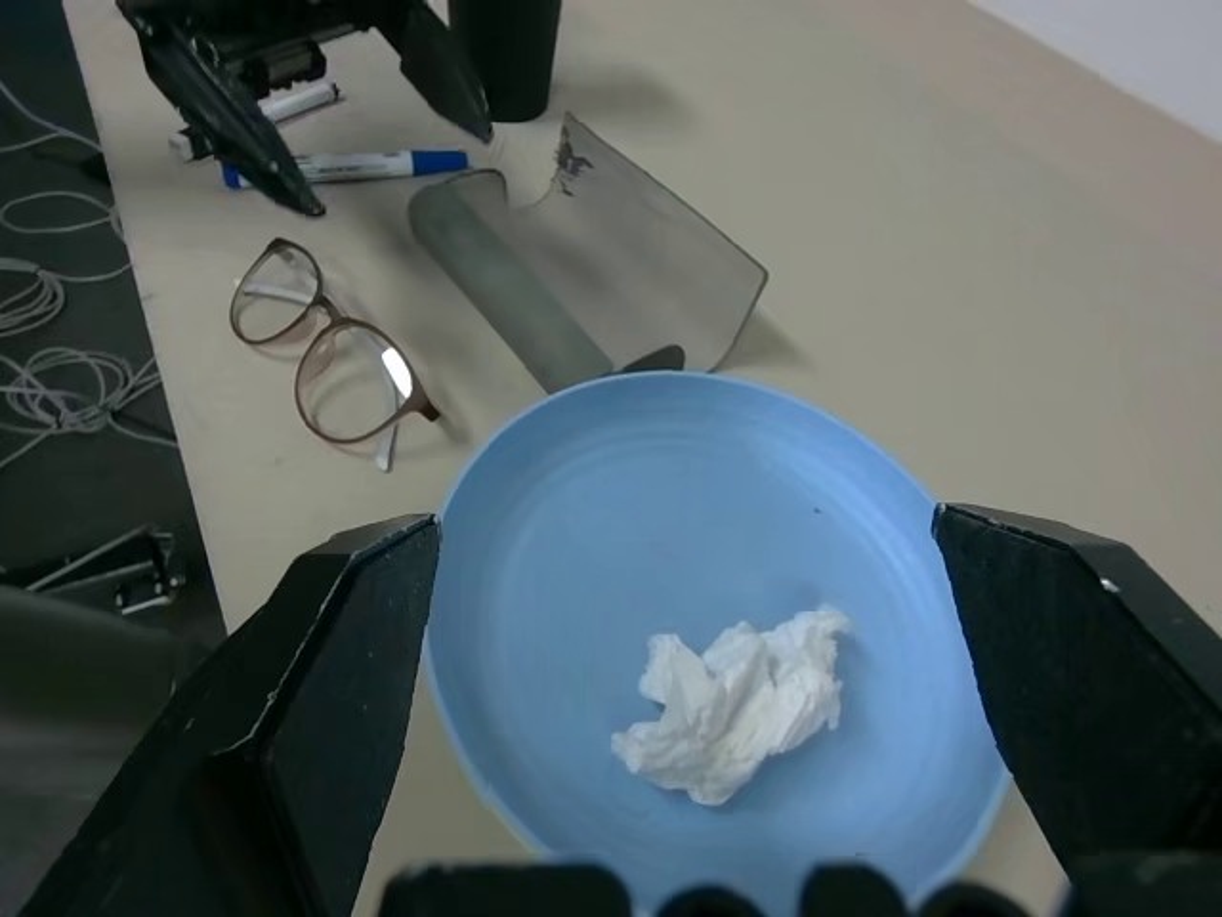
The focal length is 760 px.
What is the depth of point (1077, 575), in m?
0.07
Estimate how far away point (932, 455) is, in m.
0.33
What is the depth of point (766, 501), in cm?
29.0
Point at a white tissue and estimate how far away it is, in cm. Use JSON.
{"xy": [745, 702], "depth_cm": 21.5}
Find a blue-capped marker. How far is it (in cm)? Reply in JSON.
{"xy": [325, 167], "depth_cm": 40.3}
